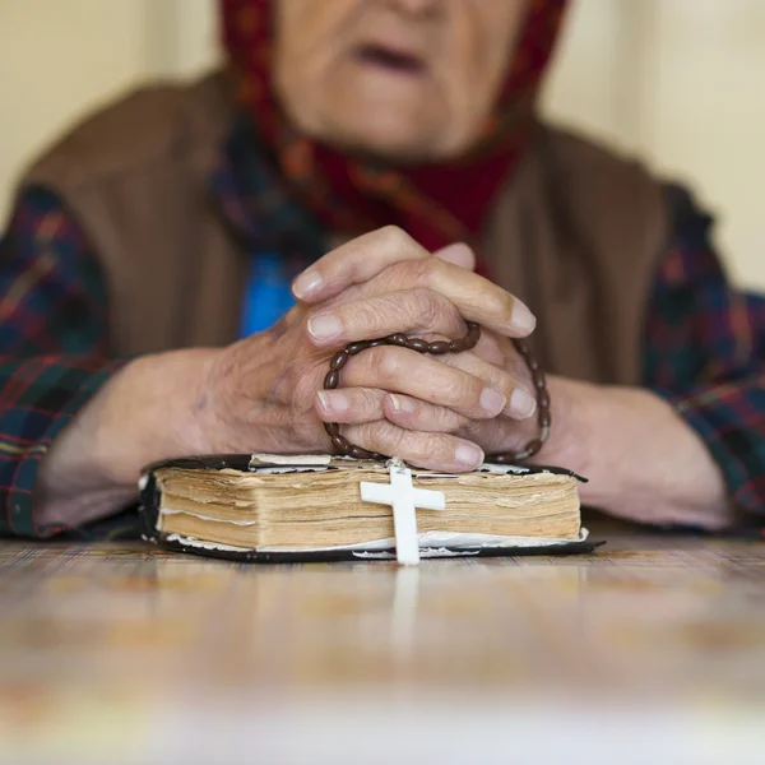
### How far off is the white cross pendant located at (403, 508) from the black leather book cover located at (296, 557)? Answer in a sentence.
My estimate is 42 mm.

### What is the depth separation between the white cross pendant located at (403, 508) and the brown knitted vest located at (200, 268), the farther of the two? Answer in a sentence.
The gap is 374 mm.

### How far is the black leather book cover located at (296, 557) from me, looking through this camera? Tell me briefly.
Approximately 524 mm.

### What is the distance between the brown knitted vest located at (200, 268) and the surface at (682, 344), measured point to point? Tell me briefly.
About 293 mm, straight-line.

